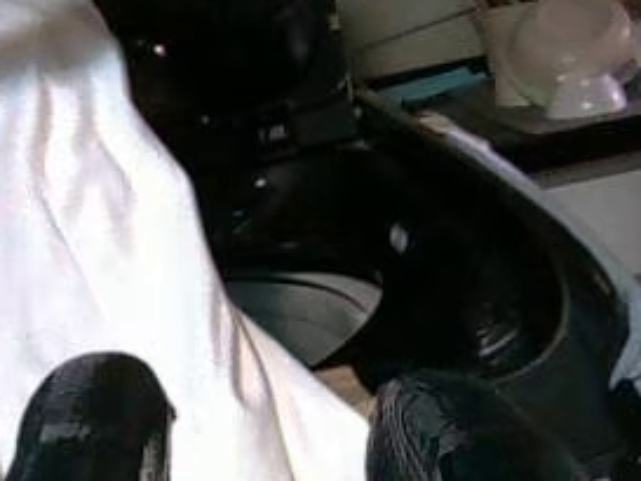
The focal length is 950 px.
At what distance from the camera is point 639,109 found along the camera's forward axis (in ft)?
3.765

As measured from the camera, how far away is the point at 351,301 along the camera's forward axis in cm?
76.1

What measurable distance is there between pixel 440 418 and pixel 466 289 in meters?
0.450

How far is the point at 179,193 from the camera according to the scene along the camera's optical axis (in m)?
0.436

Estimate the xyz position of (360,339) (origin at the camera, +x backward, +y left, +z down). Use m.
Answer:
(-0.573, -0.023, 0.059)

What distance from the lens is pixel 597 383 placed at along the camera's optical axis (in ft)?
1.500

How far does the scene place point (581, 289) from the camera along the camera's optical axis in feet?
1.573

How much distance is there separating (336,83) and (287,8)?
0.073 metres

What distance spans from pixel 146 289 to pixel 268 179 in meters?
0.392

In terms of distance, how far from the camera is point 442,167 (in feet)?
2.119

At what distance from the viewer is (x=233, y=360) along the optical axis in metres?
0.413

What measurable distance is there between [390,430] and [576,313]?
0.392 metres

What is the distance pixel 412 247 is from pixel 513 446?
1.798 ft

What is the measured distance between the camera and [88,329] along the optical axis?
1.355ft

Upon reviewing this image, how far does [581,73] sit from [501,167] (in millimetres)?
641

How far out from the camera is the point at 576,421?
1.487ft

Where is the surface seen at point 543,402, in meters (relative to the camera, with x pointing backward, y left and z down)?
(-0.449, -0.101, 0.075)

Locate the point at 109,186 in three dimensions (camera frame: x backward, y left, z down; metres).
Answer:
(-0.431, 0.098, -0.025)
